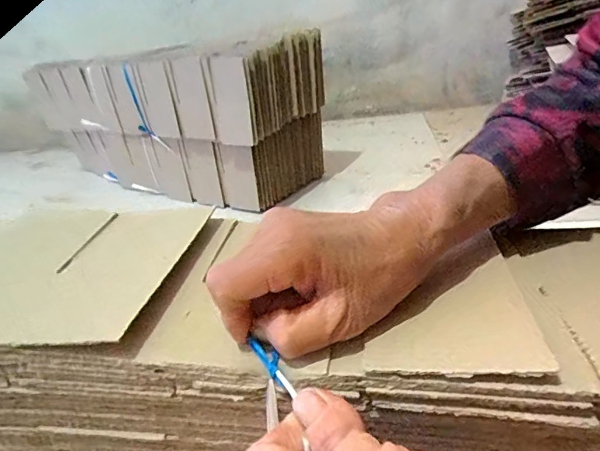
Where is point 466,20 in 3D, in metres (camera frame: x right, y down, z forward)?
(0.521, -0.641, 1.376)

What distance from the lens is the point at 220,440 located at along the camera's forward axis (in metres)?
0.239

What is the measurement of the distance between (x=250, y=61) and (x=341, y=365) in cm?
63.1

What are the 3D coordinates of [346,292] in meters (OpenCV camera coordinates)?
(0.021, 0.031, 0.201)

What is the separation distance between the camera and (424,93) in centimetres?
145.4

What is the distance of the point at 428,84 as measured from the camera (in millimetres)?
1453

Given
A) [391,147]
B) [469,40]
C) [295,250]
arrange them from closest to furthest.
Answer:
[295,250] < [391,147] < [469,40]

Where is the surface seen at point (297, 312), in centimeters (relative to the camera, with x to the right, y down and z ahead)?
(-0.1, 4.1, 20.5)

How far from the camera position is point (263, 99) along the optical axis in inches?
31.31

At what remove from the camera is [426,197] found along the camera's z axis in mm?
234

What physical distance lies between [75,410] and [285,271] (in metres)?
0.156

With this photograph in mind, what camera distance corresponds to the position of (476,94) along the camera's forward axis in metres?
1.459

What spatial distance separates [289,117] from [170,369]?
717 mm

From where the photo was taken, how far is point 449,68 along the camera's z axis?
4.699 ft

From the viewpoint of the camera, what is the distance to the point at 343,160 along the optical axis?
48.75 inches

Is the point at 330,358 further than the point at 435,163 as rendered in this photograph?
No

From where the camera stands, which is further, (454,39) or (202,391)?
(454,39)

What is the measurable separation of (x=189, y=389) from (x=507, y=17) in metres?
1.573

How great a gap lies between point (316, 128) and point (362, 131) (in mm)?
451

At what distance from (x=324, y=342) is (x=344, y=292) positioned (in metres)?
0.026

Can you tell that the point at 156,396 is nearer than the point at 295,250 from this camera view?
No

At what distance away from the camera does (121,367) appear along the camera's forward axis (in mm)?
220

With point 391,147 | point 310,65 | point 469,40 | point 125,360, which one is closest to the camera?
point 125,360
